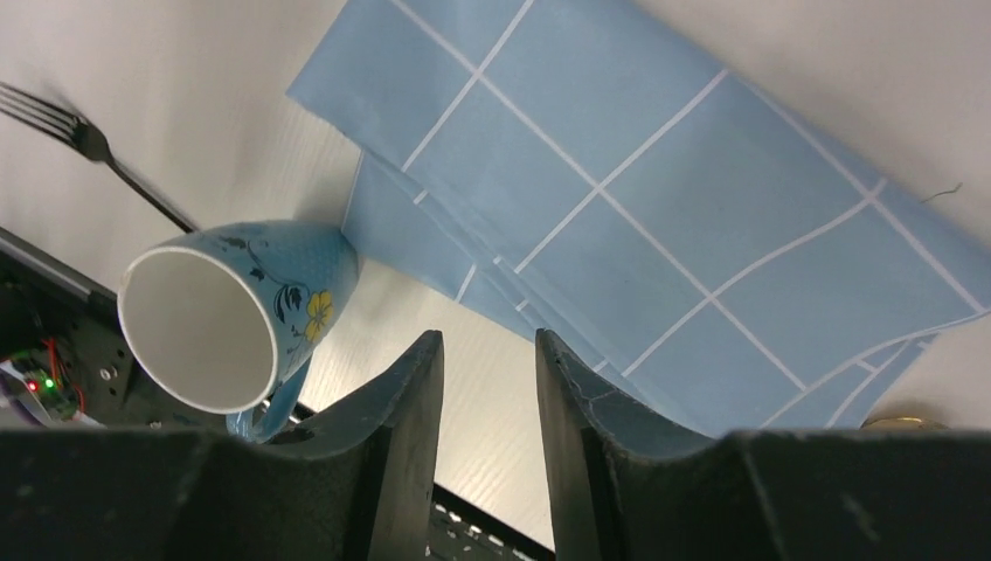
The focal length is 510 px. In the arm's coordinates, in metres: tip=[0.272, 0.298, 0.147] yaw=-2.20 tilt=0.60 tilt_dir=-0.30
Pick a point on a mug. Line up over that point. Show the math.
Mug: pixel (222, 314)
Spot straight below the gripper: (544, 238)
Gap right in the picture: about -0.163 m
Gap up in the picture: about -0.037 m
Picture right, in the arm's axes = (cos(yaw), sin(yaw)) = (cos(-2.20), sin(-2.20)) = (-0.589, -0.808)
Picture up, in the arm's axes = (-sin(yaw), cos(yaw)) = (0.808, -0.589)
Move = gap right * picture right + gap up * picture up = -0.163 * (-0.589, -0.808) + (-0.037) * (0.808, -0.589) = (0.066, 0.153) m
New position = tip + move = (0.272, 0.298) + (0.066, 0.153) = (0.338, 0.451) m
Distance to move = sqrt(0.066^2 + 0.153^2) = 0.167 m
Lined up already (within 0.02 m)? 0.167 >= 0.02, so no
